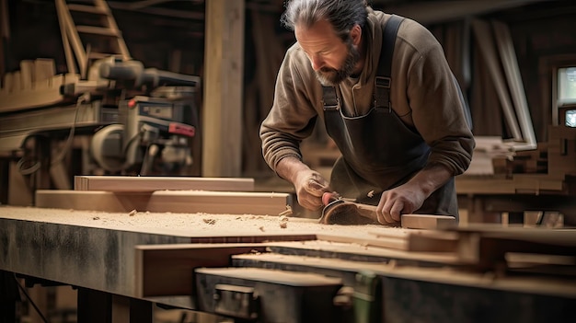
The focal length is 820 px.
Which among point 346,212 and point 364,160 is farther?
point 364,160

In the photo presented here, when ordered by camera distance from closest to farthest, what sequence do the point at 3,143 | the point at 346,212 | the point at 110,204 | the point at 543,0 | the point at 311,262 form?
the point at 311,262 → the point at 346,212 → the point at 110,204 → the point at 3,143 → the point at 543,0

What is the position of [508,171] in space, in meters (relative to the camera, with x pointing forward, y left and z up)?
(6.05, -1.63, -0.07)

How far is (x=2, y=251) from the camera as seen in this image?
140 inches

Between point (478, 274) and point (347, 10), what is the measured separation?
189 centimetres

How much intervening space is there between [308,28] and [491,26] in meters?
6.61

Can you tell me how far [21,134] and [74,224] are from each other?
3.79 meters

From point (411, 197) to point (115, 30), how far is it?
13.8 feet

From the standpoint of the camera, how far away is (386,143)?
381 cm

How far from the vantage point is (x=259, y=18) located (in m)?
10.9

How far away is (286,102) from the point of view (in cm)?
393

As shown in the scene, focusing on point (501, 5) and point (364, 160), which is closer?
point (364, 160)

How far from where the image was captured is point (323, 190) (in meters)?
3.38

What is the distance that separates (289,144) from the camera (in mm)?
3959

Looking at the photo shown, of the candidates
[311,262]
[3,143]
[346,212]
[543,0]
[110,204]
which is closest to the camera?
[311,262]

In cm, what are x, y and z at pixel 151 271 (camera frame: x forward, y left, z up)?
(214, 36, -29)

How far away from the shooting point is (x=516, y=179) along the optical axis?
19.5 ft

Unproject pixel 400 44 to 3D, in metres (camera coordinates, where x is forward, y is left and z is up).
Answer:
(3.52, -0.48, 0.50)

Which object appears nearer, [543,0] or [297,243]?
[297,243]

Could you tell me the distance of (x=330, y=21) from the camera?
3.40 meters

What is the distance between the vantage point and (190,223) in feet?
10.1

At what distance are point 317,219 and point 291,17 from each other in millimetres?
877

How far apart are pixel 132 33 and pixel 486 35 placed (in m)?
4.62
